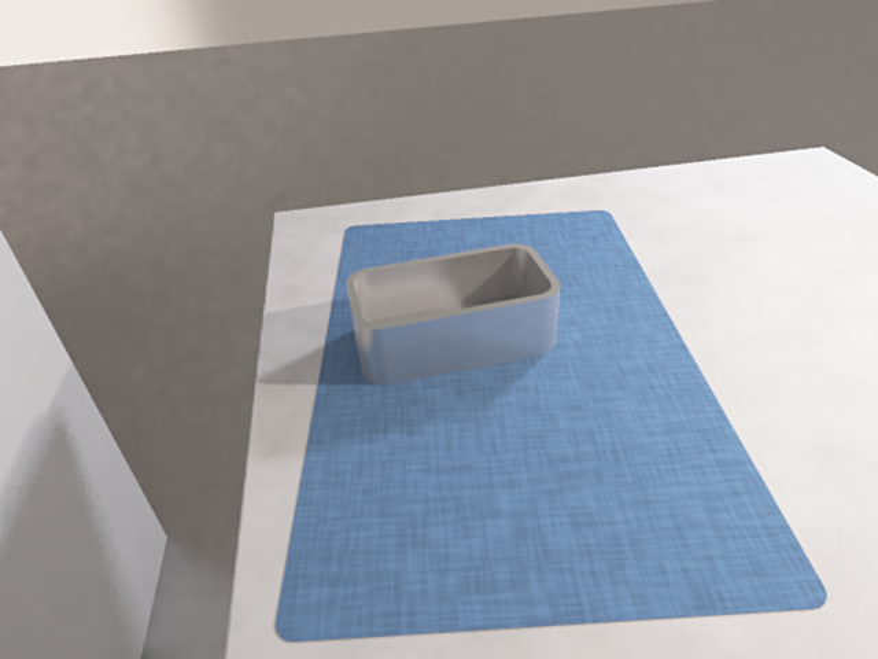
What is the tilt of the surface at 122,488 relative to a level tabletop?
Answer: roughly 90 degrees
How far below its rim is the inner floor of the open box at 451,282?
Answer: roughly 2.1in
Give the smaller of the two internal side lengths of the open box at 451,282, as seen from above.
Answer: roughly 3.1in
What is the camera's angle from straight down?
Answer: roughly 53 degrees
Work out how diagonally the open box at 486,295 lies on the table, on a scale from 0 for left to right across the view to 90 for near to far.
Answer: roughly 14 degrees
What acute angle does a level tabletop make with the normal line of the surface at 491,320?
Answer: roughly 0 degrees
